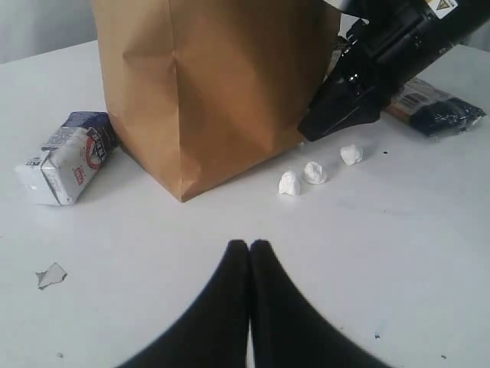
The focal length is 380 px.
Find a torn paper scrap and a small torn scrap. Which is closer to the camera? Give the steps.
Torn paper scrap: pixel (289, 185), depth ≈ 38.3 cm
Small torn scrap: pixel (55, 275), depth ≈ 30.3 cm
Depths: 30.3 < 38.3
Answer: small torn scrap
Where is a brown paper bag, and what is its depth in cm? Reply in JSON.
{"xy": [211, 80], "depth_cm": 29.8}
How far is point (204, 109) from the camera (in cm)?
31.1
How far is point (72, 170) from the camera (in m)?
0.352
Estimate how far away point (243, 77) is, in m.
0.310
